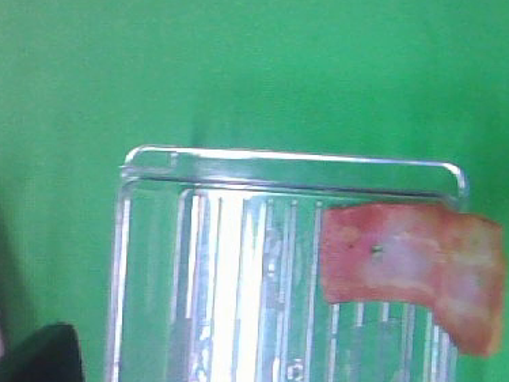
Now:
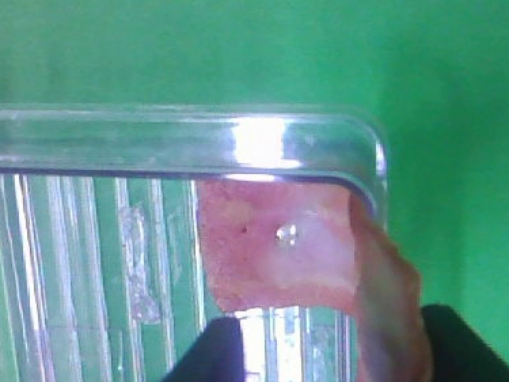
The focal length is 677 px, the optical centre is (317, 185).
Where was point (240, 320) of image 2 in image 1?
[337, 313]
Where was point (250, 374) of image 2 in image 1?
[338, 352]
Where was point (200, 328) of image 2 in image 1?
[309, 316]
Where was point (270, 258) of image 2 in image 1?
[366, 268]
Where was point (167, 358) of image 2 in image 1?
[283, 338]
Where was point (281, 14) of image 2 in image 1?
[387, 113]
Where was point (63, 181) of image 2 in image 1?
[227, 209]
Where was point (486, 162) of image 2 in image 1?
[508, 212]
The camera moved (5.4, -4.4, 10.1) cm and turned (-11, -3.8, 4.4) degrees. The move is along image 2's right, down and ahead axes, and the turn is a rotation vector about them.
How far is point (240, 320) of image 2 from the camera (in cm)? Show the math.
Match in image 1: (337, 313)
Lens distortion: small
Corrected for the turn = (337, 313) rotated by (11, 3.8, -4.4) degrees = (386, 178)
Disparity in x = 386 − 240 = 146 px
Pixels from centre = 386 − 317 = 69 px
Depth = (focal length × move right − pixels from centre × move ahead) ÷ disparity = (677 × 5.4 − 69 × 10.1) ÷ 146 = (3655.8 − 696.9) ÷ 146 = 2958.9 ÷ 146 = 20.3 cm
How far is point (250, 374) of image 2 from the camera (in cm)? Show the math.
Match in image 1: (338, 352)
Lens distortion: small
Corrected for the turn = (338, 352) rotated by (11, 3.8, -4.4) degrees = (390, 216)
Disparity in y = 216 − 374 = -158 px
Pixels from centre = 216 − 185 = 31 px
Depth = (focal length × move down − pixels from centre × move ahead) ÷ disparity = (677 × (-4.4) − 31 × 10.1) ÷ (-158) = (-2978.8 − 313.1) ÷ (-158) = -3291.9 ÷ (-158) = 20.8 cm
